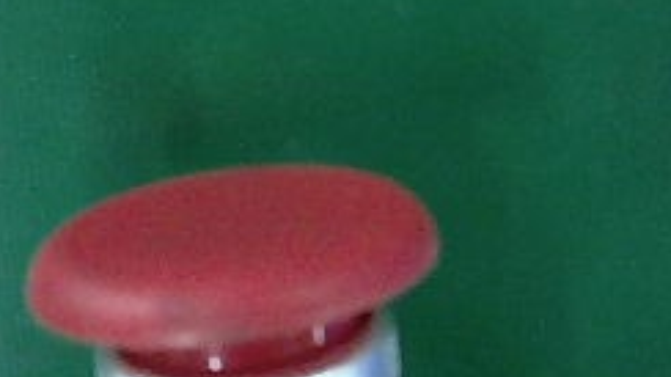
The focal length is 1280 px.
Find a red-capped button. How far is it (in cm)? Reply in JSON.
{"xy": [229, 273], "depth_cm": 12.4}
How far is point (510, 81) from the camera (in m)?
0.154
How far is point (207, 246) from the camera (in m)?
0.129
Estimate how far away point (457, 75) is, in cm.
15.3
